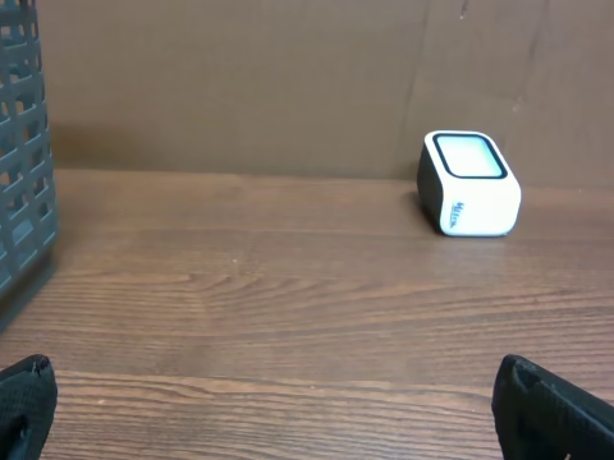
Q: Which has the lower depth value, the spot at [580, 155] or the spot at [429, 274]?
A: spot at [429, 274]
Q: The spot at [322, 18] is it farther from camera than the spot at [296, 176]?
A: No
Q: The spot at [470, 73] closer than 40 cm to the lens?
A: No
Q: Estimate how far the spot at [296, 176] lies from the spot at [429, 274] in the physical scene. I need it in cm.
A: 26.7
